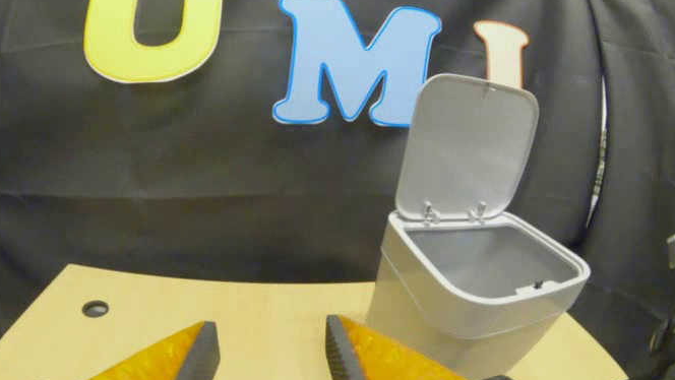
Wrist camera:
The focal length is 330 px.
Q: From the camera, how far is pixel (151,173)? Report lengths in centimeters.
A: approximately 60.9 cm
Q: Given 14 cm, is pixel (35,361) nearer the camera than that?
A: no
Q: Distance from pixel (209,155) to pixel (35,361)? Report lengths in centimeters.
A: approximately 60.6 cm
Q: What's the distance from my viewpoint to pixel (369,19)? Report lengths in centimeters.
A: approximately 61.9 cm
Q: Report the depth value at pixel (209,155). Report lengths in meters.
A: approximately 0.639 m
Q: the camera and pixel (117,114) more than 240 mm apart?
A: yes
